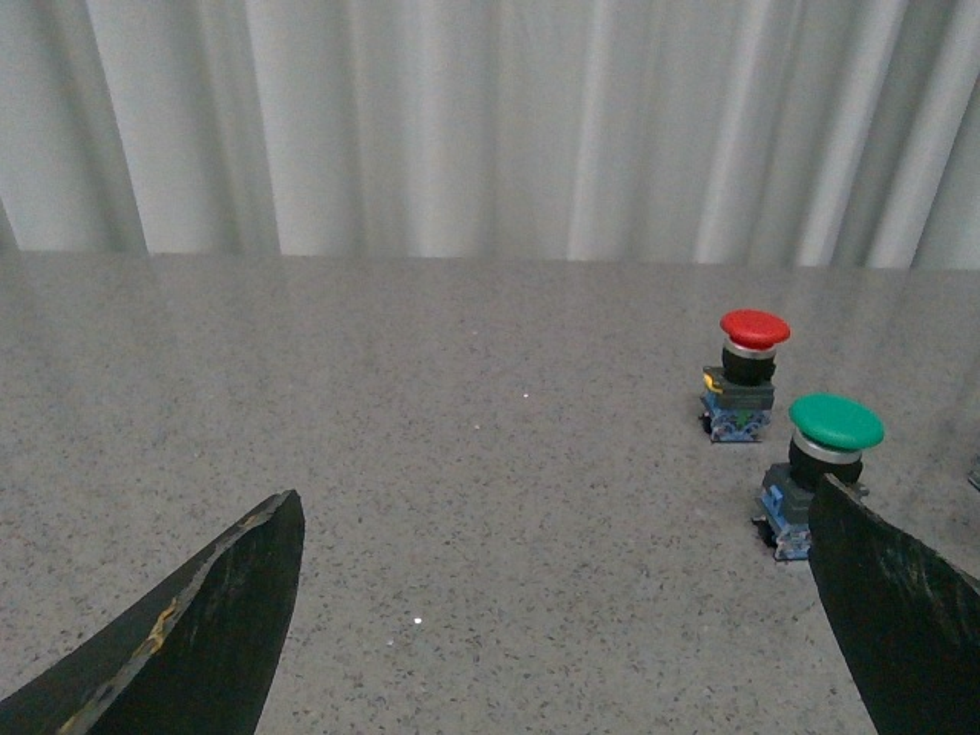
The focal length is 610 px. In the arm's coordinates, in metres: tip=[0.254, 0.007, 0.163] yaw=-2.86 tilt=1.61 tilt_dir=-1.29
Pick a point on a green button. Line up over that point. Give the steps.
Green button: pixel (832, 420)
Going straight down, the gripper lands: below the image
Error right in the image ≈ 0.144 m
Error up in the image ≈ 0.147 m
Image right, in the arm's axes = (cos(yaw), sin(yaw)) = (cos(-2.86), sin(-2.86)) = (-0.961, -0.278)
Image up, in the arm's axes = (-sin(yaw), cos(yaw)) = (0.278, -0.961)
Move = error right × image right + error up × image up = 0.144 × (-0.961, -0.278) + 0.147 × (0.278, -0.961) = (-0.098, -0.181) m
Target = tip + move = (0.254, 0.007) + (-0.098, -0.181) = (0.156, -0.174) m
Distance to move = √((-0.098)² + (-0.181)²) = 0.206 m
Lined up already (within 0.02 m)? 0.206 ≥ 0.02, so no
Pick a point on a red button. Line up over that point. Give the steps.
Red button: pixel (757, 329)
Going straight down, the gripper lands: below the image
Error right in the image ≈ 0.145 m
Error up in the image ≈ 0.236 m
Image right, in the arm's axes = (cos(yaw), sin(yaw)) = (cos(-2.86), sin(-2.86)) = (-0.961, -0.278)
Image up, in the arm's axes = (-sin(yaw), cos(yaw)) = (0.278, -0.961)
Move = error right × image right + error up × image up = 0.145 × (-0.961, -0.278) + 0.236 × (0.278, -0.961) = (-0.074, -0.267) m
Target = tip + move = (0.254, 0.007) + (-0.074, -0.267) = (0.180, -0.260) m
Distance to move = √((-0.074)² + (-0.267)²) = 0.277 m
Lined up already (within 0.02 m)? 0.277 ≥ 0.02, so no
